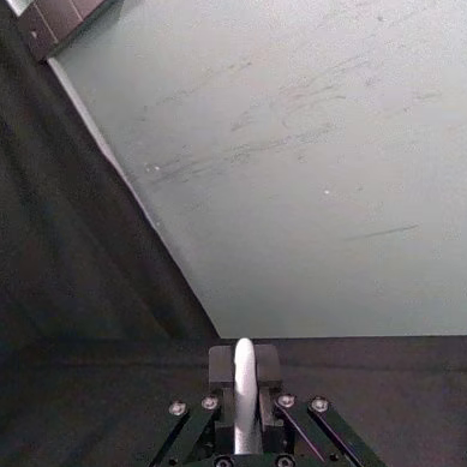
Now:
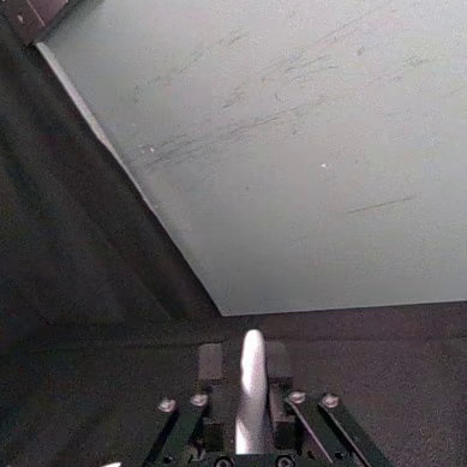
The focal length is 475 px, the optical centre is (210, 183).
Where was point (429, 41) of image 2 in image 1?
[435, 76]
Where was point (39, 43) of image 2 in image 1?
[50, 59]
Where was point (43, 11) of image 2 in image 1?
[57, 28]
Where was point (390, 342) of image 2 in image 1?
[393, 373]
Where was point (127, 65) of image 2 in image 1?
[137, 84]
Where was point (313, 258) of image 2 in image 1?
[313, 283]
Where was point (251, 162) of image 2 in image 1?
[255, 185]
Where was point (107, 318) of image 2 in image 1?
[104, 334]
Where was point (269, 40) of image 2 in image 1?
[279, 67]
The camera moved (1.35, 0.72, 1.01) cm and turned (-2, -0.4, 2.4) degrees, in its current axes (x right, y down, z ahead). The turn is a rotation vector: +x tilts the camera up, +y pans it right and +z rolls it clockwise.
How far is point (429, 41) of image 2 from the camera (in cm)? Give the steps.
In image 1: (435, 76)
Lens distortion: small
With the camera's turn undone = (435, 76) rotated by (2, 0.4, -2.4) degrees = (436, 48)
Shift in x = 436 − 429 = 7 px, too small to triangulate
Depth ≈ 58.7 cm
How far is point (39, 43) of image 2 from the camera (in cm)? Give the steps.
In image 1: (50, 59)
Lens distortion: small
With the camera's turn undone = (50, 59) rotated by (2, 0.4, -2.4) degrees = (47, 48)
Shift in x = 47 − 39 = 8 px, too small to triangulate
Depth ≈ 94.2 cm
